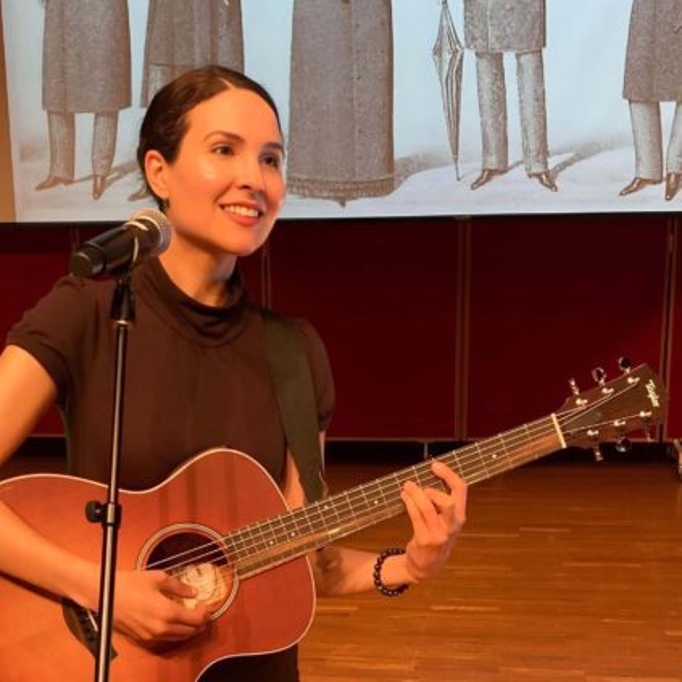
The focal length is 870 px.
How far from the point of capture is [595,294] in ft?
14.2

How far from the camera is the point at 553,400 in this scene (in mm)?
4449

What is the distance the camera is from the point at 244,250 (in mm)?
1192

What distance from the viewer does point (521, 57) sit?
12.5ft

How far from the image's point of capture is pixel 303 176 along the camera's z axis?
3998 mm

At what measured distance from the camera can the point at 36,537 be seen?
3.90ft

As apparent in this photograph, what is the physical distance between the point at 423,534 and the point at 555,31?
310cm

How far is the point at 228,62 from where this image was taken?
3865mm

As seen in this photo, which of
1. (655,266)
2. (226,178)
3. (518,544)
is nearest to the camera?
(226,178)

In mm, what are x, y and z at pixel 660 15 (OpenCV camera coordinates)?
(1352, -1382, 3729)

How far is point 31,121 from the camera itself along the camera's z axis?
13.2 ft

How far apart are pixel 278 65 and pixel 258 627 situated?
3077mm

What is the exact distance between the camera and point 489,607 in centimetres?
304

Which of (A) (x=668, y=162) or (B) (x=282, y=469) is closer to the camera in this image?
(B) (x=282, y=469)

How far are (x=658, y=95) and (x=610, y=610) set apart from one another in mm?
2187

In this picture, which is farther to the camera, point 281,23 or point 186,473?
point 281,23

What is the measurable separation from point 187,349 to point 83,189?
3099mm

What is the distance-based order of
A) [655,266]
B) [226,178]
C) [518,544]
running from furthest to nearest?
[655,266] > [518,544] > [226,178]

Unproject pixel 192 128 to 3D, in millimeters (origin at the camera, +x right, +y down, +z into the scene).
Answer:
(-204, -293, 1187)

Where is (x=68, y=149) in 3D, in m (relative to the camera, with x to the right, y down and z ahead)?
(-1.28, -0.90, 4.03)

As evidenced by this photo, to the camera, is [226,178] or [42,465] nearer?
[226,178]

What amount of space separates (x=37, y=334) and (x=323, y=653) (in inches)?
75.8

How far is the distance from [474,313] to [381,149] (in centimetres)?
97
